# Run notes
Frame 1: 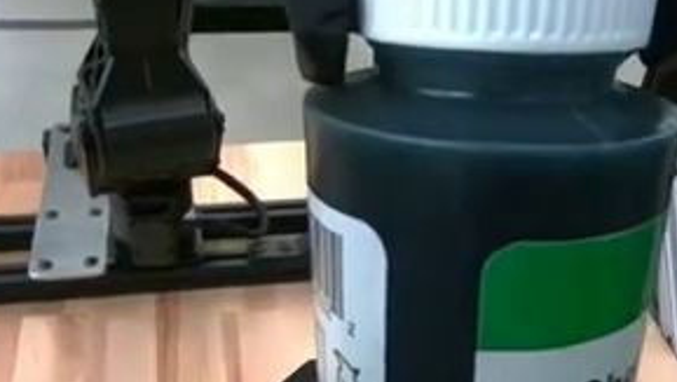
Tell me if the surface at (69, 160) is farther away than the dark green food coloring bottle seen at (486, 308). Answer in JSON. {"answer": true}
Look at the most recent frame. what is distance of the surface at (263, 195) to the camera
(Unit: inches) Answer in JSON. {"answer_in": 25.2}
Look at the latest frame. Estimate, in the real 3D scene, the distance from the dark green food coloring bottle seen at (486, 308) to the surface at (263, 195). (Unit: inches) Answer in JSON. {"answer_in": 22.9}
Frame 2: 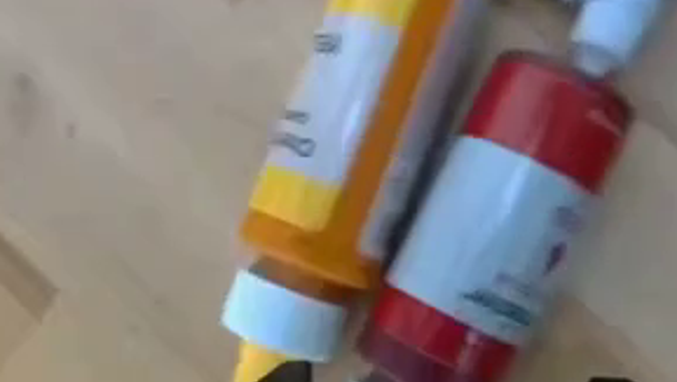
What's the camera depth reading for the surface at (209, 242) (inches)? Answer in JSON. {"answer_in": 7.9}
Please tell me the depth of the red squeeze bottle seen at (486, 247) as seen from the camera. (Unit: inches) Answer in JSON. {"answer_in": 6.2}
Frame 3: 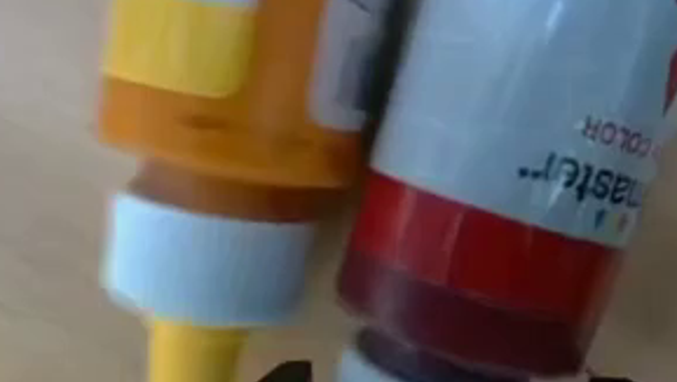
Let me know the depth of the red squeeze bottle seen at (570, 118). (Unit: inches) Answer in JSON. {"answer_in": 3.3}
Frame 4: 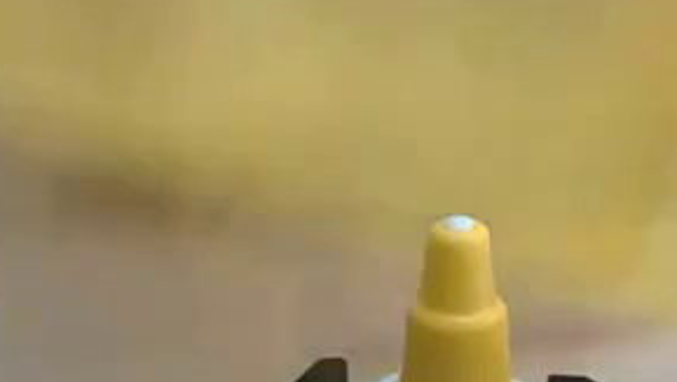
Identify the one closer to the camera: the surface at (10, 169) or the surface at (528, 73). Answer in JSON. {"answer": "surface at (10, 169)"}
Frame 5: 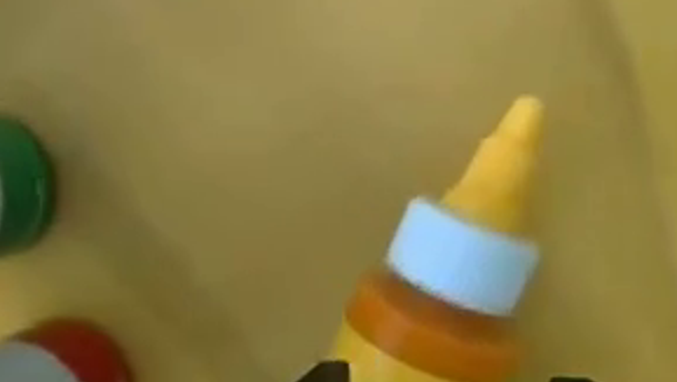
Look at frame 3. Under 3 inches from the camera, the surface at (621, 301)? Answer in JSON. {"answer": false}
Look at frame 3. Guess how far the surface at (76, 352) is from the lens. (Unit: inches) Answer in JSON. {"answer_in": 5.1}
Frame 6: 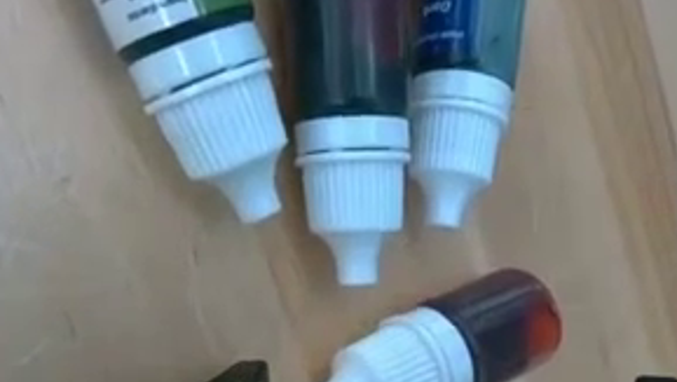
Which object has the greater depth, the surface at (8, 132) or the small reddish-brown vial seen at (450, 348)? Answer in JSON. {"answer": "small reddish-brown vial seen at (450, 348)"}
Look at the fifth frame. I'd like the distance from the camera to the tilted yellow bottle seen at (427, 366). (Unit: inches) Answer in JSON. {"answer_in": 5.4}
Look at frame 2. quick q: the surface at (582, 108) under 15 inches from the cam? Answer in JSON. {"answer": true}
